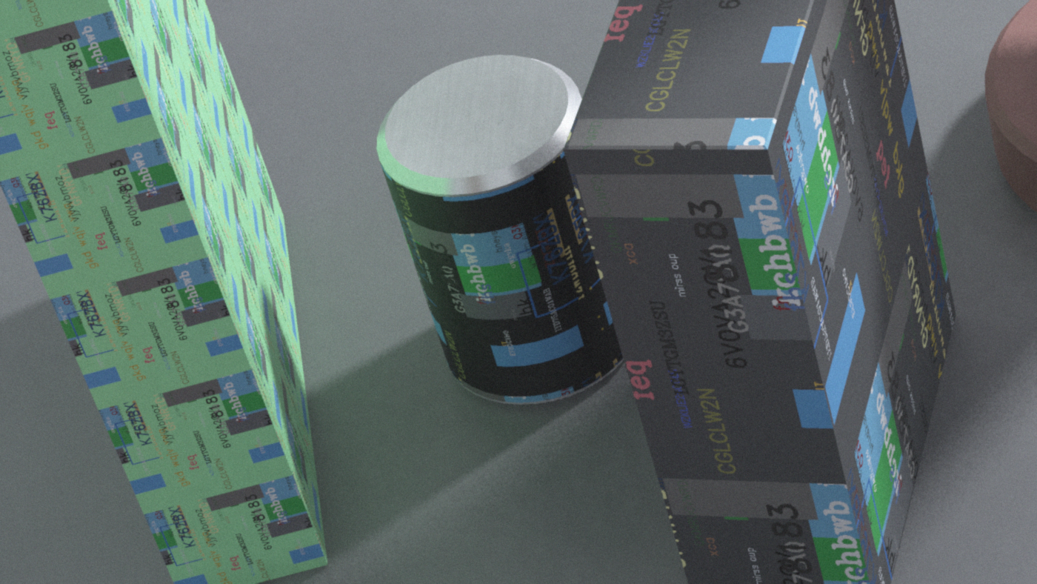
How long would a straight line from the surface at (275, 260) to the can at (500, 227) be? 0.140 meters
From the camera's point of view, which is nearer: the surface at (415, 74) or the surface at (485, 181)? the surface at (485, 181)
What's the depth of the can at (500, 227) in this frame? 1.162 meters
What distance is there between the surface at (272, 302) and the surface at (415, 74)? 0.190 meters
